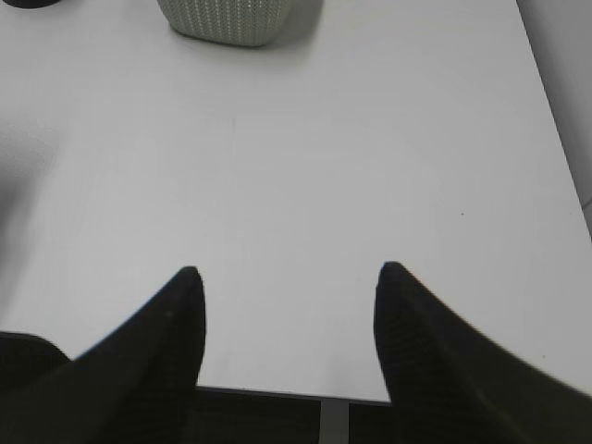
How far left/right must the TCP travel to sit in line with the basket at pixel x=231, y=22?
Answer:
Left: 5.3 cm
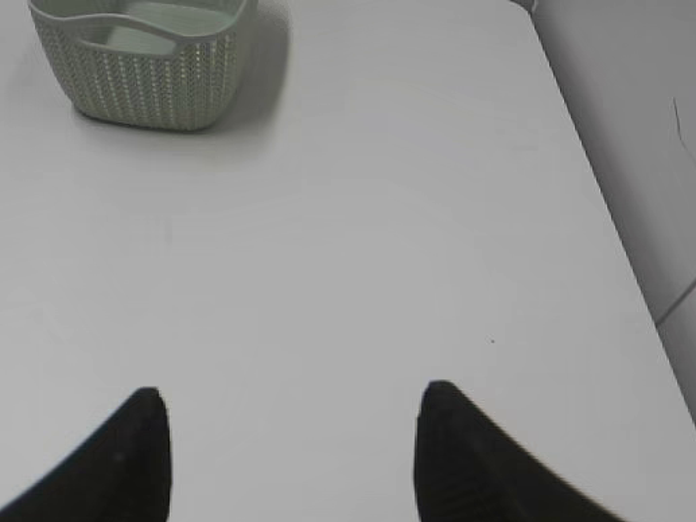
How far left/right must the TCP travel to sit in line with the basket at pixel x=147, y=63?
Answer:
Left: 9.4 cm
